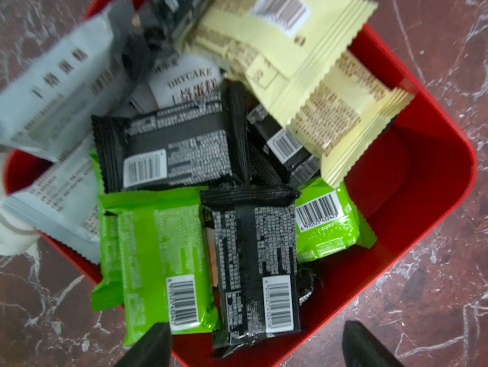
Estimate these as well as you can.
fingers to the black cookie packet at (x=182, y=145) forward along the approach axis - 59 millimeters
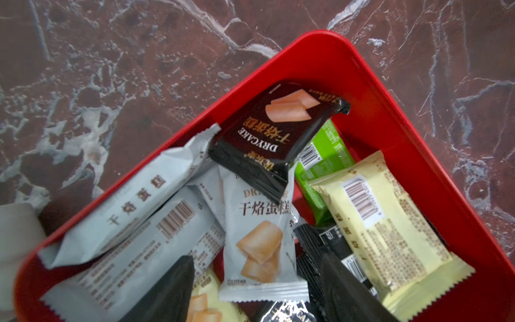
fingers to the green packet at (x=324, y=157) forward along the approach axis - 53 millimeters
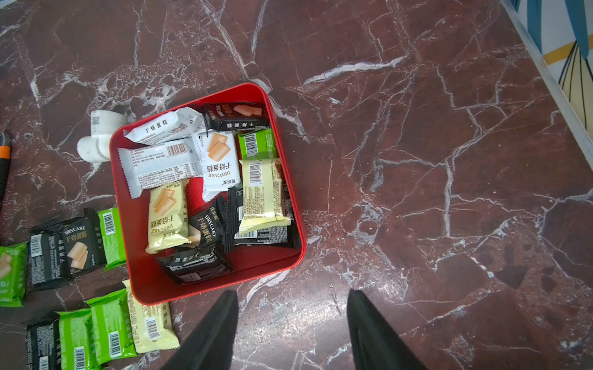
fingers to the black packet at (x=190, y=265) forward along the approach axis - 102 millimeters
